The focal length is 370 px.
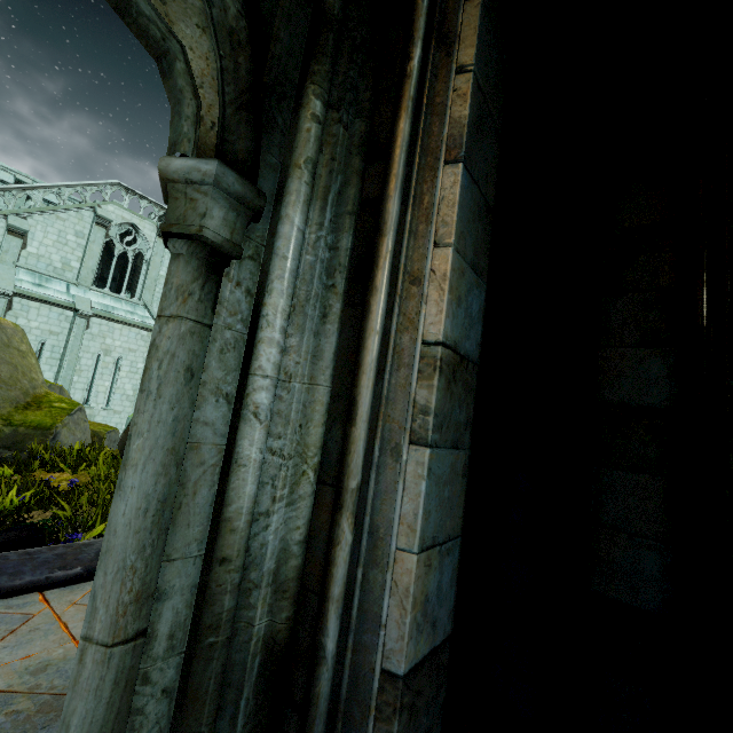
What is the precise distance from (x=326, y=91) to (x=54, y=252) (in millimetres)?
25069

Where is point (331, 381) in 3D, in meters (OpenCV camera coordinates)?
(-0.11, 0.05, 1.10)

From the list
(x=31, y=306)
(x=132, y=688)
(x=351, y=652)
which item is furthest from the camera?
(x=31, y=306)

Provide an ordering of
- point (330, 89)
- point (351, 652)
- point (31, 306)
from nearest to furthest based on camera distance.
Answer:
point (351, 652) < point (330, 89) < point (31, 306)

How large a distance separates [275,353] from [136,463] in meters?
0.42

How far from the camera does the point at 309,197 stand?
1097 mm

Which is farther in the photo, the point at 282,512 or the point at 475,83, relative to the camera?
the point at 475,83

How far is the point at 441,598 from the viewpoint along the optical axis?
3.94ft

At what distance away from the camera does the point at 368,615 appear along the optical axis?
1056 mm

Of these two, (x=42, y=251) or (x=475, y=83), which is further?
(x=42, y=251)

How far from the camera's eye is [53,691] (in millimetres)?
1922

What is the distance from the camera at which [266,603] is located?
0.99m

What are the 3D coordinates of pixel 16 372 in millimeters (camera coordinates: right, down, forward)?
(-8585, 155, 8992)

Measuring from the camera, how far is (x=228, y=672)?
37.2 inches

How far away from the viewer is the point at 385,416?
113 centimetres

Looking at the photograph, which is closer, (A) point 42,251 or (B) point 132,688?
(B) point 132,688

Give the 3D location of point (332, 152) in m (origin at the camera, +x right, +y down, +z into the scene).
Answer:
(-0.11, -0.68, 1.17)

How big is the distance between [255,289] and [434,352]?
0.58 metres

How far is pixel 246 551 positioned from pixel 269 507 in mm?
116

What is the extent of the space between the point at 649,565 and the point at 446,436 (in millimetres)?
1719

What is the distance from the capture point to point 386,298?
1.14 m

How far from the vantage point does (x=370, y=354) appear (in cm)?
110

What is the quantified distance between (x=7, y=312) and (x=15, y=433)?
14.0 metres
